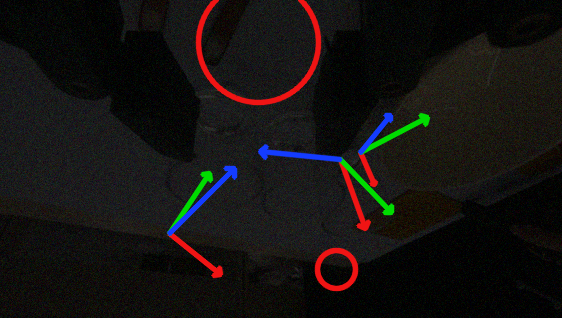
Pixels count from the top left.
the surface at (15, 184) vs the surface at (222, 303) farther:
surface at (222, 303)
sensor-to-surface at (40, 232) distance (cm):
179.9
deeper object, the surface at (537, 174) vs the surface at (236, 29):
surface at (537, 174)
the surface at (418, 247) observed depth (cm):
109.6
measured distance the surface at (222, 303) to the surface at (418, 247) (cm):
112.0
